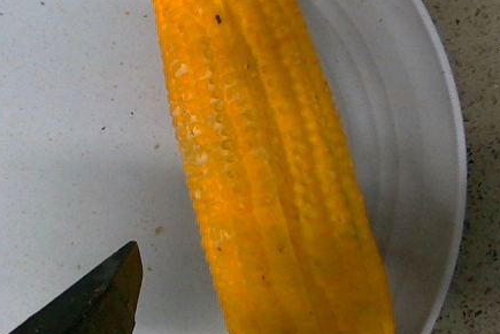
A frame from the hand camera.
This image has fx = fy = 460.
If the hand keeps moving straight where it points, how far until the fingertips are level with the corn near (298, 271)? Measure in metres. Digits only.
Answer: 0.011
